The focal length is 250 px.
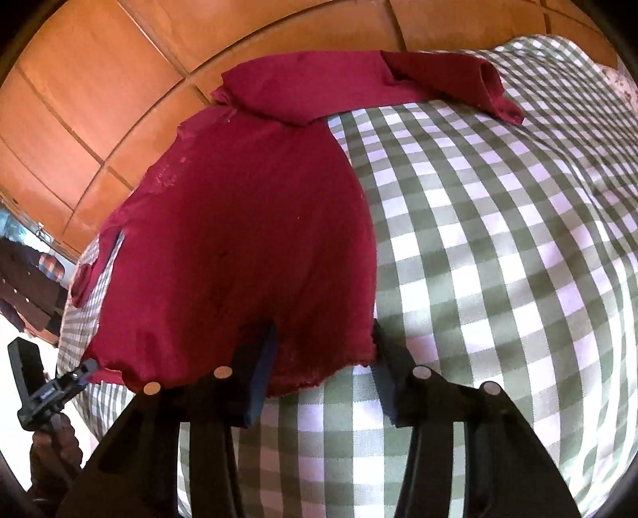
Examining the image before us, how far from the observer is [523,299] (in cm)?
9.1

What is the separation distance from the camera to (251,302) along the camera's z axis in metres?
0.153

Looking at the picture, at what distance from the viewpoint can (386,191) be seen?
0.515 ft

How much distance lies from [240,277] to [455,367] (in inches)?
5.67

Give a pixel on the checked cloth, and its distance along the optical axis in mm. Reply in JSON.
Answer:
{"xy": [499, 239], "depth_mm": 112}

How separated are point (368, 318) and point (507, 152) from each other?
0.560ft

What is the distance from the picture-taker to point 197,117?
32.7cm

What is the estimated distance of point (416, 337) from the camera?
106 mm

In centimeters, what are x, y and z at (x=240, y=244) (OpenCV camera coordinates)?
(-6.0, -1.8, 18.5)

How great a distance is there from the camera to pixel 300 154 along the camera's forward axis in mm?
213

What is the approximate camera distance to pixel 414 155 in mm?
165

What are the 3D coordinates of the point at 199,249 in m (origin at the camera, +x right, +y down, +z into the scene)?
(-0.108, -0.017, 0.209)

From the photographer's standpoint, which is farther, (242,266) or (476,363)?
(242,266)

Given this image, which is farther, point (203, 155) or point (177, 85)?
point (177, 85)

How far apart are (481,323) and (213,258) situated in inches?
7.56

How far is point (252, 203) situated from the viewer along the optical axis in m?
0.206

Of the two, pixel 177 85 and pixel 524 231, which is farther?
pixel 177 85

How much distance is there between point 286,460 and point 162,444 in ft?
0.257
